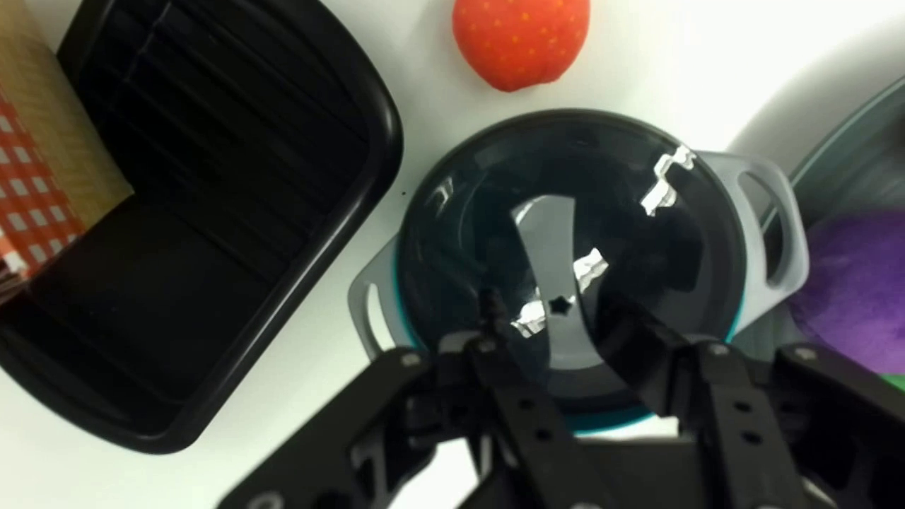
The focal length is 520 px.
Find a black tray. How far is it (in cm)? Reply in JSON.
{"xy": [162, 283], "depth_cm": 28.6}
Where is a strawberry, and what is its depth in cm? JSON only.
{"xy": [522, 42], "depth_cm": 19.3}
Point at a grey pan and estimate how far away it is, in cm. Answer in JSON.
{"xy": [848, 170], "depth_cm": 22.2}
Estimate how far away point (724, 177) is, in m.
0.157
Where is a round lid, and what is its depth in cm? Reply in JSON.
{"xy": [481, 199], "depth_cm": 16.4}
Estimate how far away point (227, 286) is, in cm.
28.1
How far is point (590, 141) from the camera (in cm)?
15.5
